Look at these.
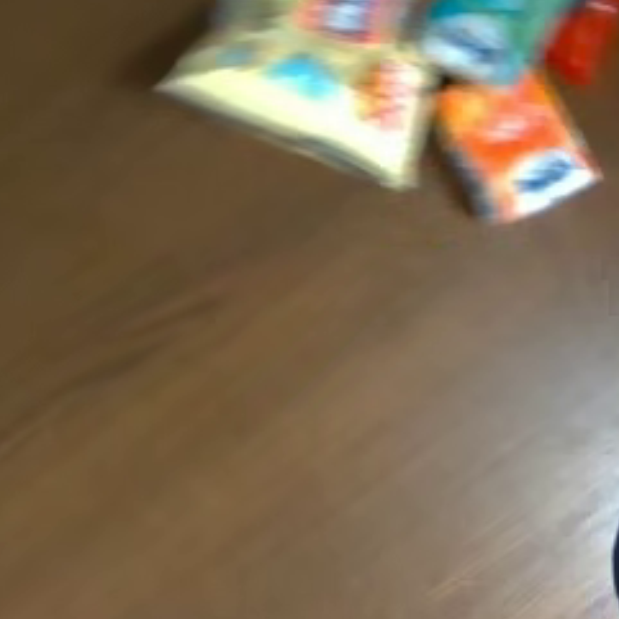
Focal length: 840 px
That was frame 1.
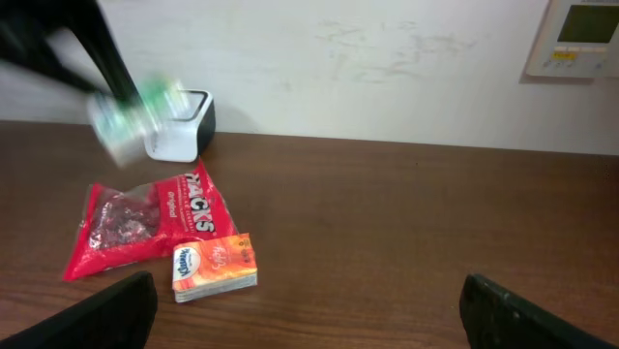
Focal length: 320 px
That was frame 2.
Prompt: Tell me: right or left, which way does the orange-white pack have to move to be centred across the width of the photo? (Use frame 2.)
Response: right

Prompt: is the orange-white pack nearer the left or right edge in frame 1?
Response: right

